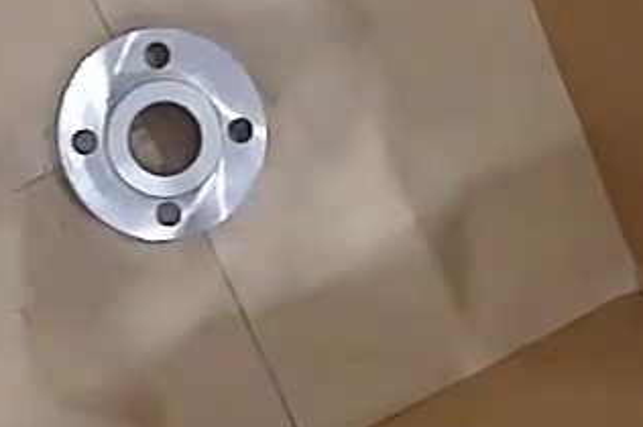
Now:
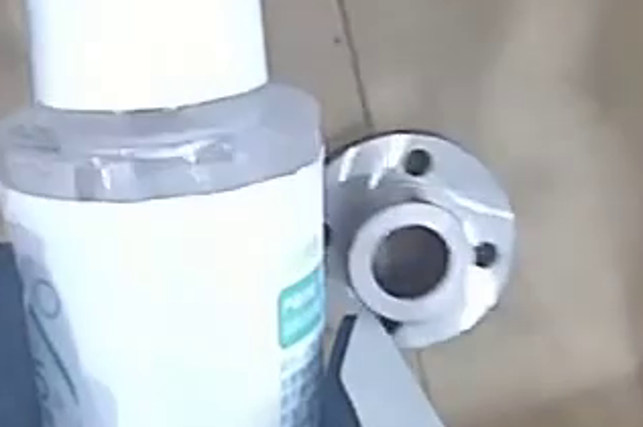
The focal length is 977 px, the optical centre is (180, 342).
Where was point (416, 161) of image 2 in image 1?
[155, 54]
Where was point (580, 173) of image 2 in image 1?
[315, 44]
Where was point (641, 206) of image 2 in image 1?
[378, 64]
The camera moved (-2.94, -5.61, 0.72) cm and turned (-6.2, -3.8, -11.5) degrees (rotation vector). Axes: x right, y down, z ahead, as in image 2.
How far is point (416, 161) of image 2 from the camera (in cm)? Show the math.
In image 1: (155, 54)
Lens distortion: small
With the camera's turn undone = (155, 54) rotated by (6.2, 3.8, 11.5) degrees = (291, -58)
Parallax in y = -58 - 161 = -219 px
Pixels from centre = -58 - 342 = -400 px
Depth = (focal length · move down - pixels from centre · move ahead) / parallax = (977 · (-5.61) - (-400) · 0.72) / (-219) = (-5480.97 - (-288)) / (-219) = -5192.97 / (-219) = 23.7 cm
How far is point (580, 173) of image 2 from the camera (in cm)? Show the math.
In image 1: (315, 44)
Lens distortion: small
With the camera's turn undone = (315, 44) rotated by (6.2, 3.8, 11.5) degrees = (459, -38)
Parallax in y = -38 - 173 = -211 px
Pixels from centre = -38 - 342 = -380 px
Depth = (focal length · move down - pixels from centre · move ahead) / parallax = (977 · (-5.61) - (-380) · 0.72) / (-211) = (-5480.97 - (-273.6)) / (-211) = -5207.37 / (-211) = 24.7 cm
